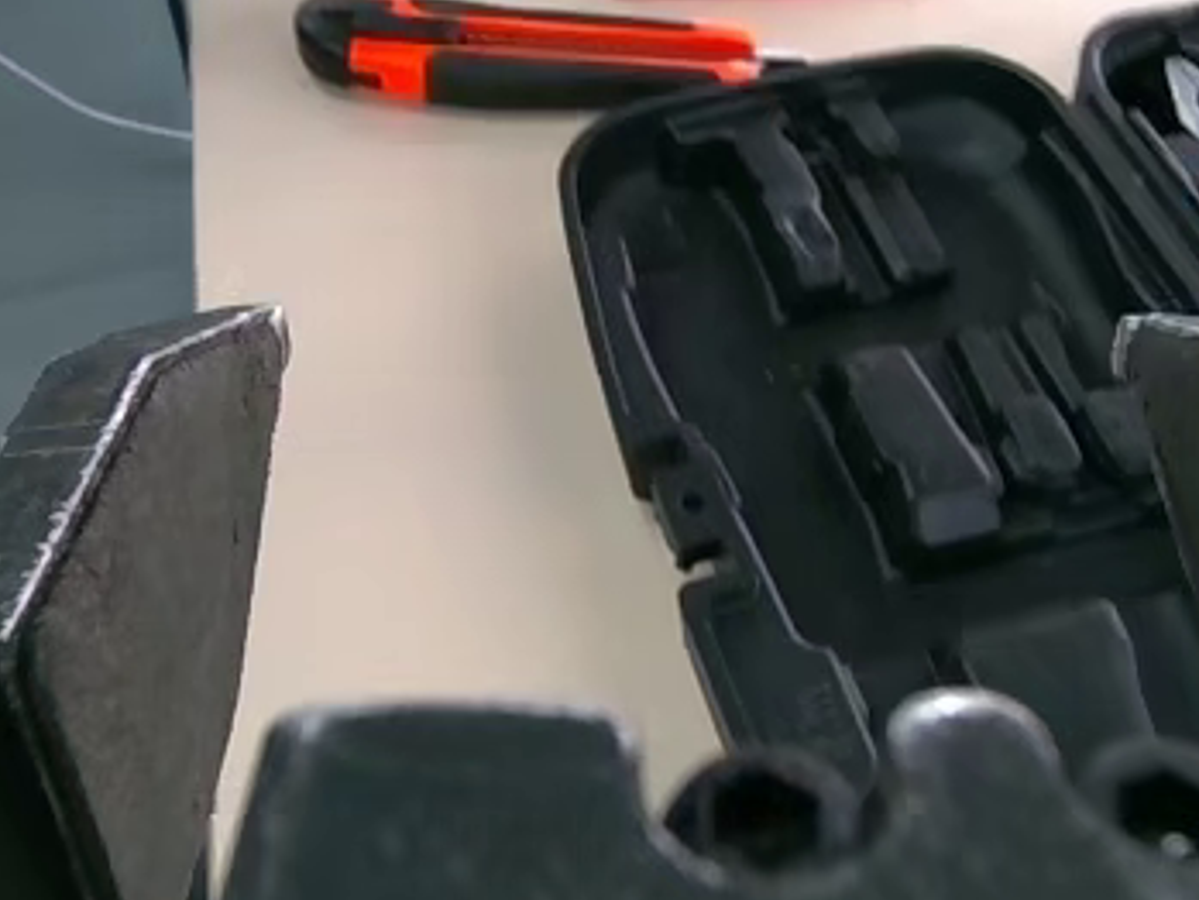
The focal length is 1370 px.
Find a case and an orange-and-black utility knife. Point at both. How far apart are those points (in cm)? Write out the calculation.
Case: at (864, 269), depth ~ 34.6 cm
Orange-and-black utility knife: at (451, 53), depth ~ 39.9 cm
Gap across the image ~ 12.9 cm
Depth gap = 39.9 - 34.6 = 5.3 cm
Distance = sqrt(gap across the image**2 + depth gap**2) = sqrt(12.9**2 + 5.3**2) = 13.9 cm
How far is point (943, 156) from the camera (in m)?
0.37
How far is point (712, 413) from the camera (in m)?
0.32
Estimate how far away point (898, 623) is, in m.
0.28
